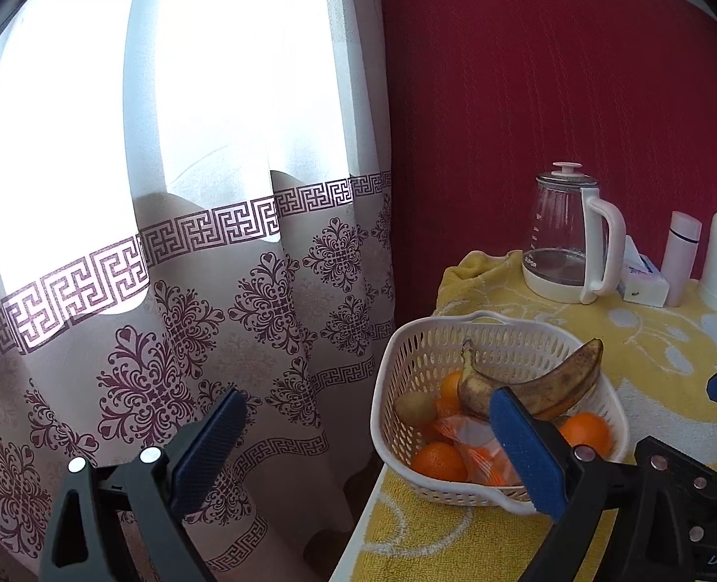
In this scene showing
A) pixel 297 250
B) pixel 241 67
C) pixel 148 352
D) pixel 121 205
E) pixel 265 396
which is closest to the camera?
pixel 121 205

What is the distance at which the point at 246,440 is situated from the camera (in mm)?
457

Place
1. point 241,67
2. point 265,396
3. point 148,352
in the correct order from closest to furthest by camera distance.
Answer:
1. point 148,352
2. point 241,67
3. point 265,396

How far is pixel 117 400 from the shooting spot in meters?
0.20

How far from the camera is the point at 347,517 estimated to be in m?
0.62

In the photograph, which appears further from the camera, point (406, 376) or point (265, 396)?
point (265, 396)

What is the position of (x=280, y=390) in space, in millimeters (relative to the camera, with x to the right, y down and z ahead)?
(-120, 150, 436)

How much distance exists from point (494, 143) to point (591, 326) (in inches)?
25.88

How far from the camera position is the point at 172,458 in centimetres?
6.2

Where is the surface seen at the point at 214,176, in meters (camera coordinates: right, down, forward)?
(-0.174, -0.140, 0.322)

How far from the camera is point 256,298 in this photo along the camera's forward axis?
382 mm

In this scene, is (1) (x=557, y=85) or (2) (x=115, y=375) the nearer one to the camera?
(2) (x=115, y=375)

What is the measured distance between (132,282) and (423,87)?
96.8 centimetres

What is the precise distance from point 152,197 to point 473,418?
404 mm

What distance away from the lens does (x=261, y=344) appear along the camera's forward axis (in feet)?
1.33

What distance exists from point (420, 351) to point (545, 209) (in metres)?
0.30

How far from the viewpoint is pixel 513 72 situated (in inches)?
26.01

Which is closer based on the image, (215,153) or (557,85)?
(215,153)

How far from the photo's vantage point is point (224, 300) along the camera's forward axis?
379 millimetres

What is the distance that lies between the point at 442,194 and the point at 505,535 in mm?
881

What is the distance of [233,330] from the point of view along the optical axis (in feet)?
1.30

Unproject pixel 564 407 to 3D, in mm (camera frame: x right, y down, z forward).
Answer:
(131, 73, 150)

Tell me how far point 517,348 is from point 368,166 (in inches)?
23.09
